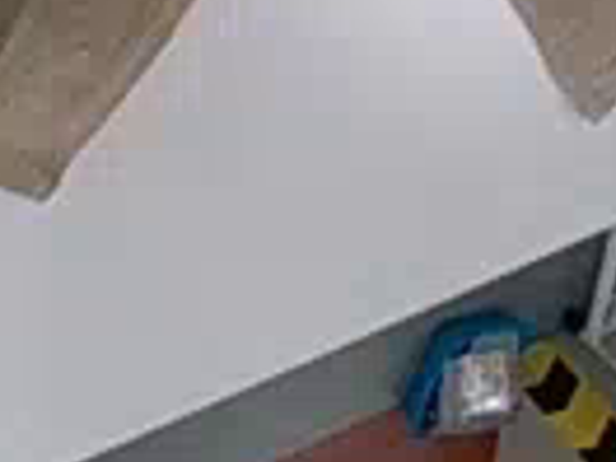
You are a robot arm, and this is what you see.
Query: What depth would a depth sensor at the camera report for the spot at pixel (553, 417) in cm?
Result: roughly 242.7 cm
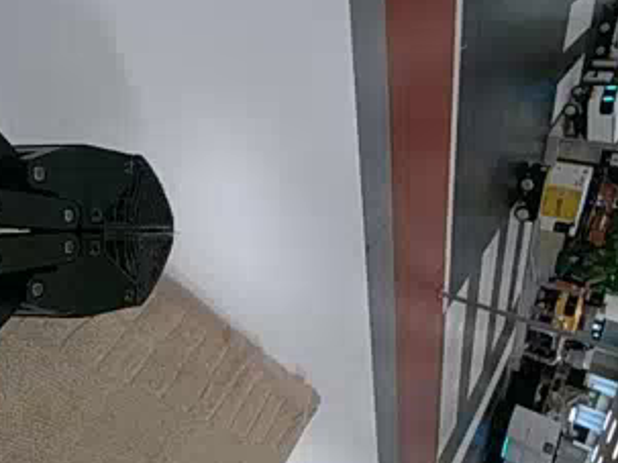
Query: What depth would a depth sensor at the camera report for the spot at pixel (213, 135) in cm?
Result: roughly 28.1 cm
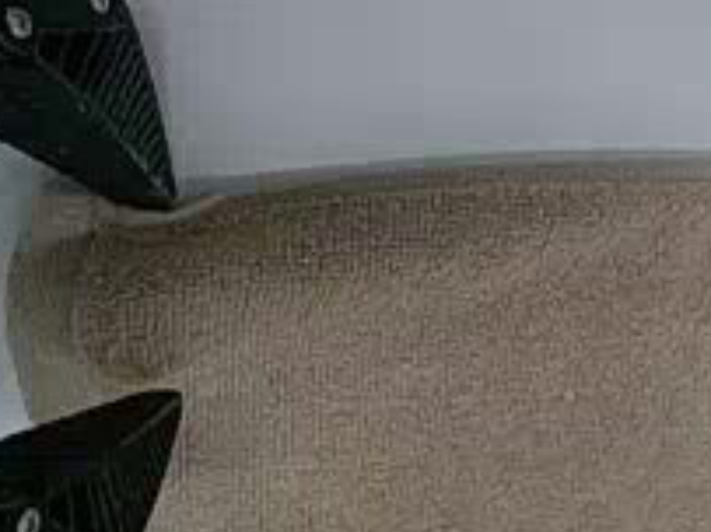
Query: What depth would a depth sensor at the camera report for the spot at pixel (684, 435) in cm?
Result: roughly 27.0 cm
